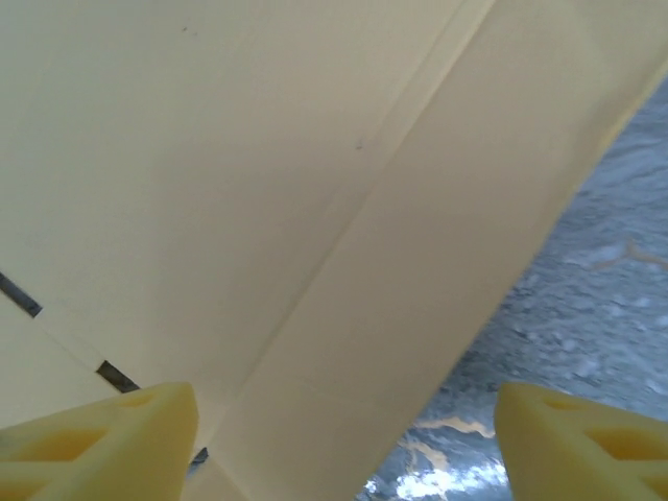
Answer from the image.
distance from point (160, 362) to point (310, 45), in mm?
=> Around 100 mm.
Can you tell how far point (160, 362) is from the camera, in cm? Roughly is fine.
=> Estimated at 12 cm.
